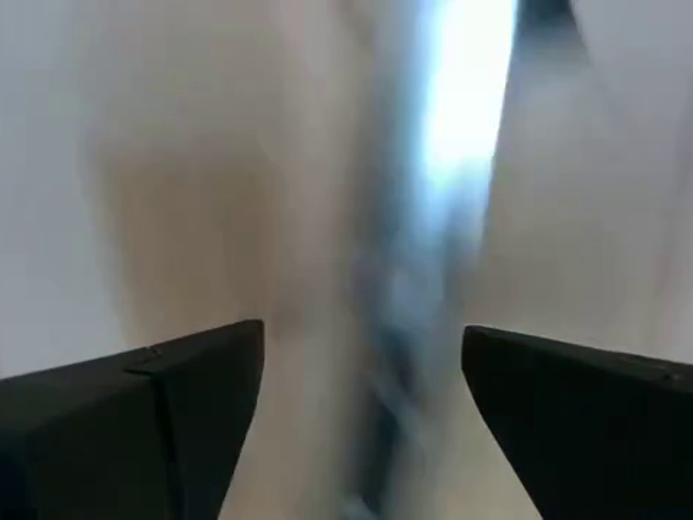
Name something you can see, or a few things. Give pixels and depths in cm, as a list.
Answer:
- blurred steel blade (443, 202): 10.6 cm

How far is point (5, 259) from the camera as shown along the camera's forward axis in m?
0.10

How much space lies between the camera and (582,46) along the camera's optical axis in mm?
97

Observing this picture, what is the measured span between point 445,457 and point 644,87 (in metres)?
0.10

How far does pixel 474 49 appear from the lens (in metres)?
0.10

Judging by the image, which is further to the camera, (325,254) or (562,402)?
(325,254)

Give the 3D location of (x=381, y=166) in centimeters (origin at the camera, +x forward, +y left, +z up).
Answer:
(10.3, -0.8, 2.0)

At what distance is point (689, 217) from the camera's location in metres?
0.11

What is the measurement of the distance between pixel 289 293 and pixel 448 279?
0.124ft

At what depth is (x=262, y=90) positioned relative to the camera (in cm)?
9.6

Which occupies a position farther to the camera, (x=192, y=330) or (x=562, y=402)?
(x=192, y=330)

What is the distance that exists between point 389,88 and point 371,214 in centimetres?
2.7

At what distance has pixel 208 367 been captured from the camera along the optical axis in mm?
75

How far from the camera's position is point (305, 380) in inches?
4.71

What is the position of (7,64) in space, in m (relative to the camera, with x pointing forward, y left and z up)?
(0.091, 0.069, 0.040)

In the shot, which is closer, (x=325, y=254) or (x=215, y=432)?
(x=215, y=432)

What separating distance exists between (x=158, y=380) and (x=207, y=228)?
5.1 centimetres

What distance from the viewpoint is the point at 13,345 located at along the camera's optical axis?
11.2 centimetres
